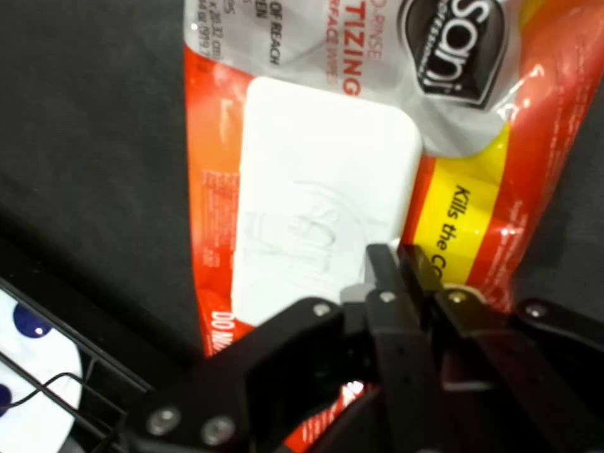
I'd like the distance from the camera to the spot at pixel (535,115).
around 13.2 centimetres
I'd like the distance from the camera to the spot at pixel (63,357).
around 29.6 centimetres
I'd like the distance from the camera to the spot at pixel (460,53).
around 13.0 centimetres
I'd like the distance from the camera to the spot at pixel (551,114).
around 13.1 centimetres
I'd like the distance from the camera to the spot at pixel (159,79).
around 22.6 centimetres
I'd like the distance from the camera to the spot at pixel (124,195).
around 27.1 centimetres
